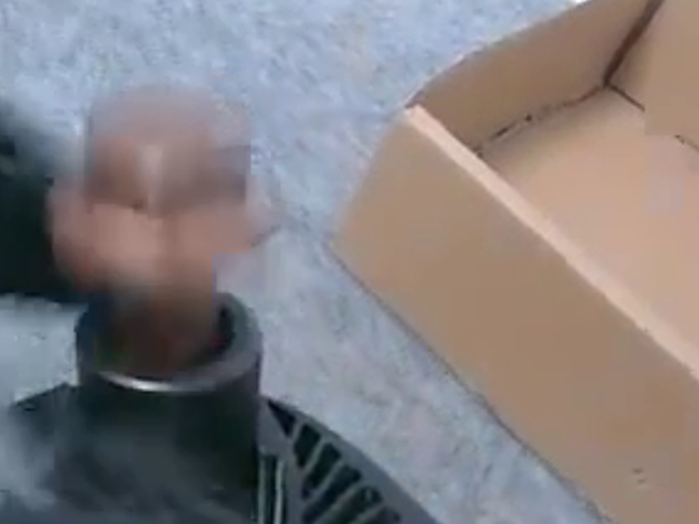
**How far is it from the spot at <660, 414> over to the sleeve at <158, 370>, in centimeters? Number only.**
22.9

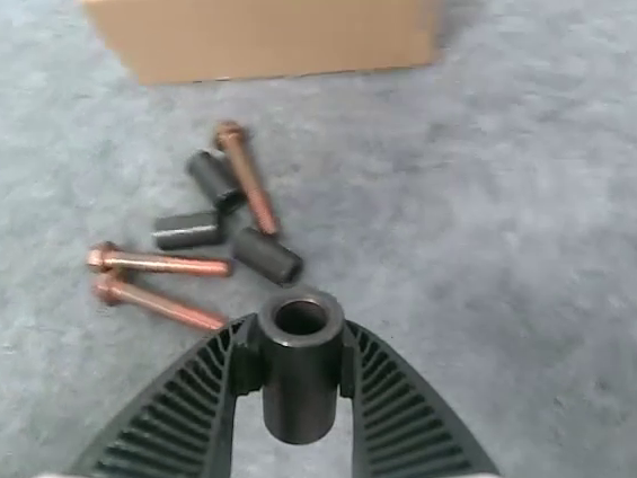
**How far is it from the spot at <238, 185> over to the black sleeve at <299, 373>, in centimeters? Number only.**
17.2

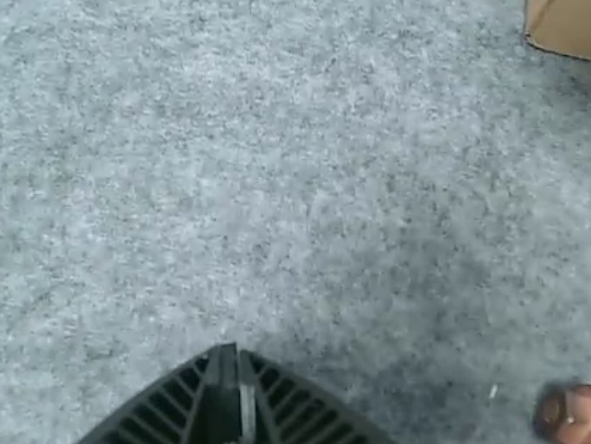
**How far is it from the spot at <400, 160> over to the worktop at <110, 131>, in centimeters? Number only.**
9.0

